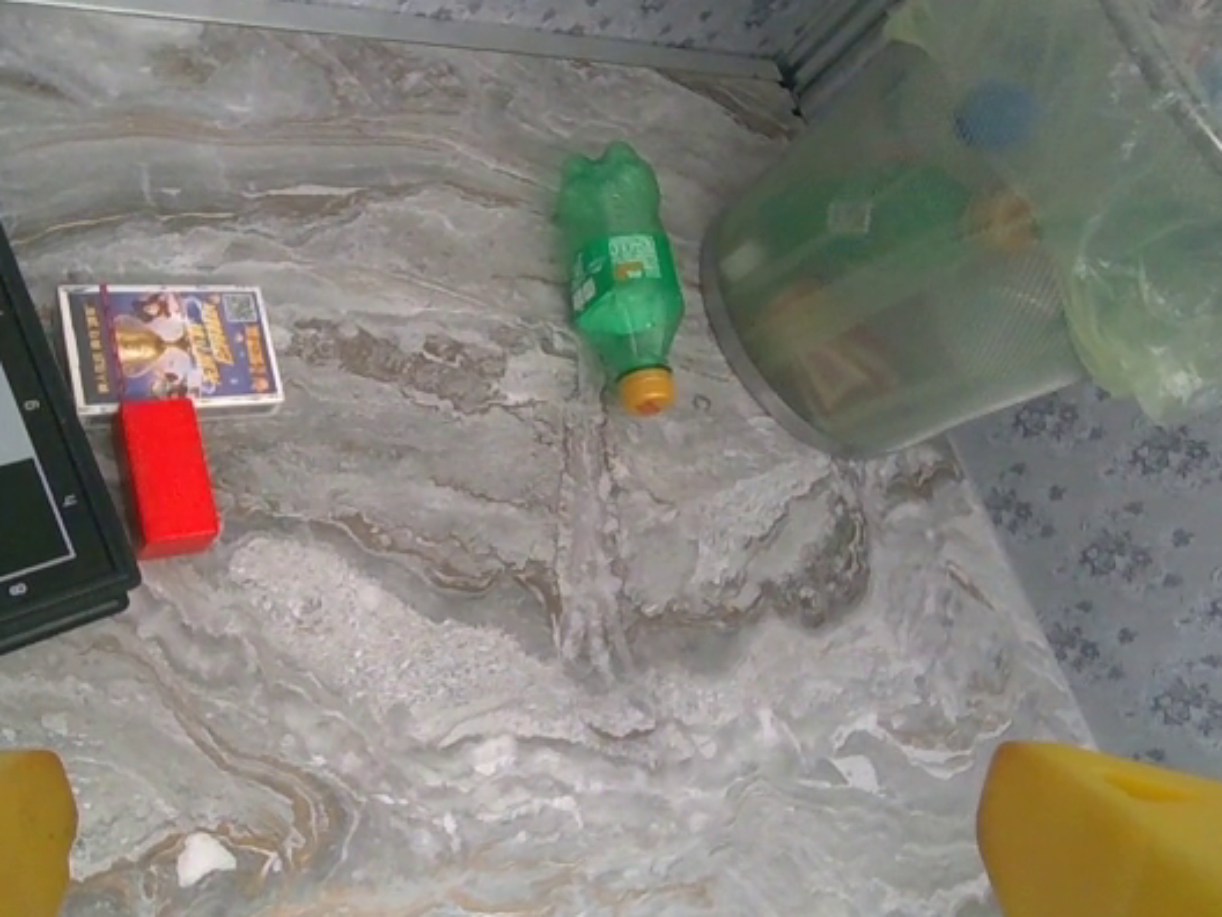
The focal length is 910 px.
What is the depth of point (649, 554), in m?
0.504
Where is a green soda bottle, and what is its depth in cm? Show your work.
Location: (619, 253)
Edge pixels: (596, 161), (650, 415)
Size in the image = √((650 - 596)² + (415 - 161)²) = 260 px
Actual size ≈ 15.4 cm
Depth = focal length × actual size / size in the image = 910 × 15.4 / 260 = 53.9 cm
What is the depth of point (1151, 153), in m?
0.351
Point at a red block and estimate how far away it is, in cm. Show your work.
Location: (160, 445)
Edge pixels: (153, 400), (181, 553)
Size in the image = √((181 - 153)² + (553 - 400)²) = 156 px
Actual size ≈ 6.3 cm
Depth = focal length × actual size / size in the image = 910 × 6.3 / 156 = 36.8 cm
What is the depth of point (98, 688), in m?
0.351
